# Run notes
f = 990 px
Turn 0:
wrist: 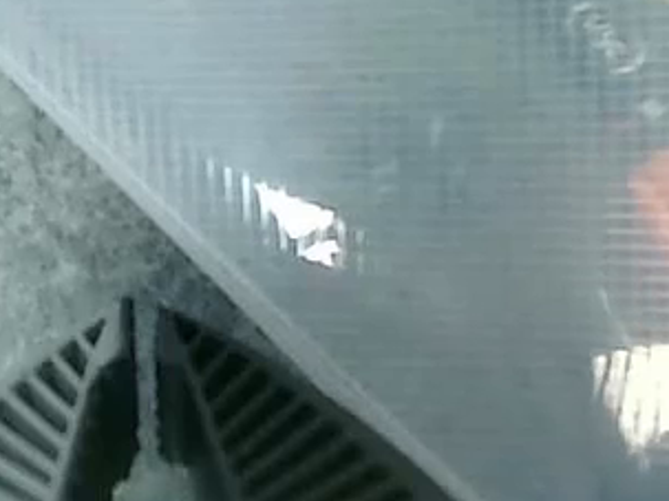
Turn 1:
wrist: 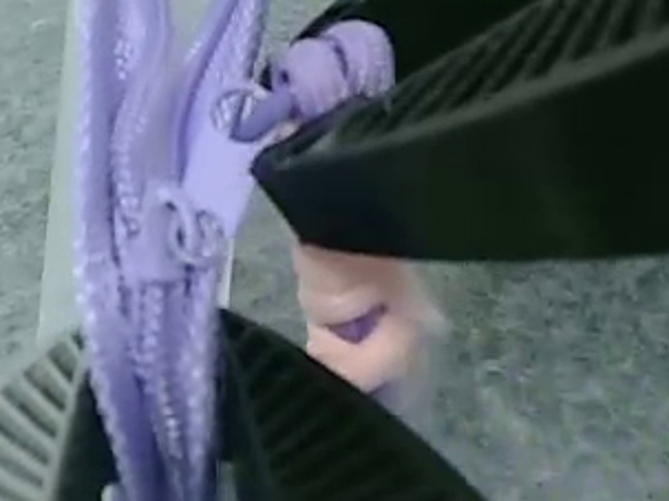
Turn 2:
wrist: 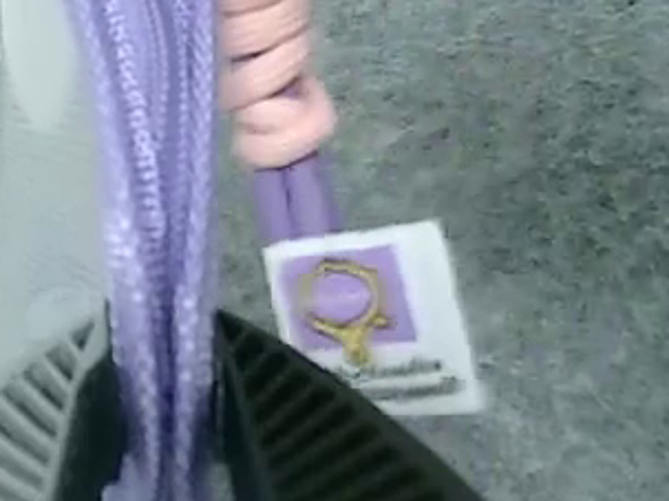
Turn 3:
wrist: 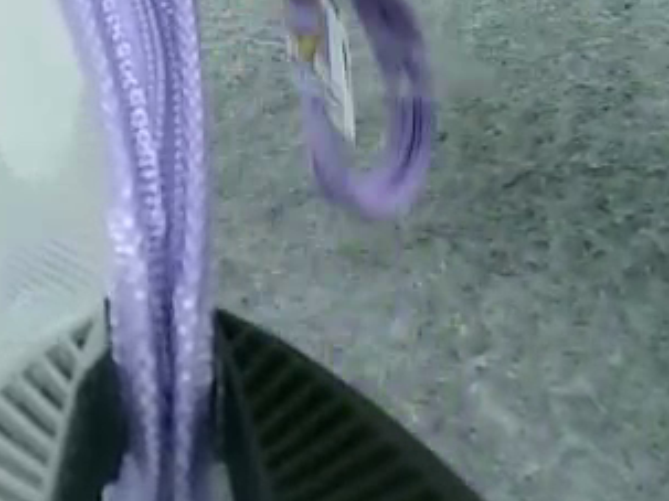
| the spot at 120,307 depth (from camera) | 5 in |
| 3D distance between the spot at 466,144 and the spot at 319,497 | 11 in |
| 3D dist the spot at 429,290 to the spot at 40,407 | 9 in |
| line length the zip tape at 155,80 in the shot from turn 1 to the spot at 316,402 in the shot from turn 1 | 2 in |
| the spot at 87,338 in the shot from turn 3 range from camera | 5 in |
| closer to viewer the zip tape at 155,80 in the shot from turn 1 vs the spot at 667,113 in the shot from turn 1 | The spot at 667,113 in the shot from turn 1 |
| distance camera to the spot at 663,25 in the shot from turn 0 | 5 in |
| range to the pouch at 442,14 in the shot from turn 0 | 5 in |
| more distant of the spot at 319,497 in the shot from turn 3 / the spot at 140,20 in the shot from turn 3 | The spot at 140,20 in the shot from turn 3 |
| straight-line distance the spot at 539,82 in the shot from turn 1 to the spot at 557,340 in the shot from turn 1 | 9 in |
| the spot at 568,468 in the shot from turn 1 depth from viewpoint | 11 in |
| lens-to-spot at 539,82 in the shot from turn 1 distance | 3 in |
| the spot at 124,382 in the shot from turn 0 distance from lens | 5 in |
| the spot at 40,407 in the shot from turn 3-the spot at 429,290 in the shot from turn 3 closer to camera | The spot at 40,407 in the shot from turn 3 |
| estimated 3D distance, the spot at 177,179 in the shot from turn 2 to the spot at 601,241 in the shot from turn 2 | 9 in |
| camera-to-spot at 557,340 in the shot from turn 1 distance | 12 in |
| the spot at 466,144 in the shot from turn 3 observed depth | 14 in |
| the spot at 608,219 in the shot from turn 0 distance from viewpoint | 5 in |
